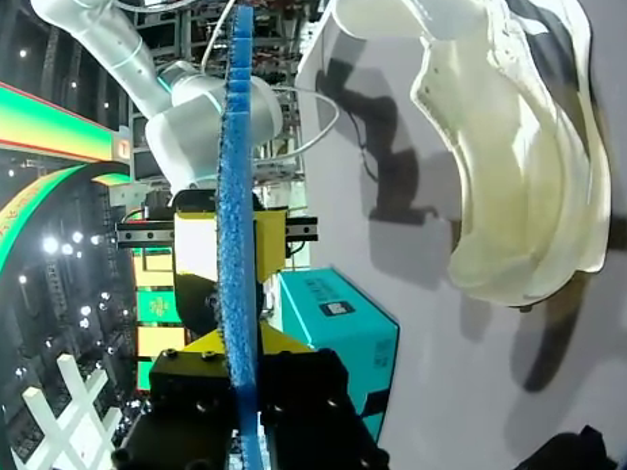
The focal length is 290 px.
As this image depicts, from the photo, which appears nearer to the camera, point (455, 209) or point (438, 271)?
point (455, 209)

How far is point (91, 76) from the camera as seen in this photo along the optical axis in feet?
12.800

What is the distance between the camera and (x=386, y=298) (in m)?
0.463

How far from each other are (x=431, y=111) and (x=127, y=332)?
299.31 inches

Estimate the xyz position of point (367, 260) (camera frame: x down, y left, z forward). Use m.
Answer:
(0.048, -0.103, 0.533)

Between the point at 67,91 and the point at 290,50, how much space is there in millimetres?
4506

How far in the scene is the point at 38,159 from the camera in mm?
3118

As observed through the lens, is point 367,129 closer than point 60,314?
Yes

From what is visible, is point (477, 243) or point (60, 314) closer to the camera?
point (477, 243)

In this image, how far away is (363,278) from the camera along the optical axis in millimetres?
555

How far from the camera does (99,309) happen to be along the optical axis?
4.777 metres

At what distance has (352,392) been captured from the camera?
418 mm

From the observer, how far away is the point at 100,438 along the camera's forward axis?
3.298 meters

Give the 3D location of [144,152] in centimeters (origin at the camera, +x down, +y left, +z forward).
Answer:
(-67.9, 136.8, 198.3)

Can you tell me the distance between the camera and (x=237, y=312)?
6.3 centimetres

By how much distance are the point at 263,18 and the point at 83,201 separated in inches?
194.58

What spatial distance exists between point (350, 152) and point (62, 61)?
5929 mm
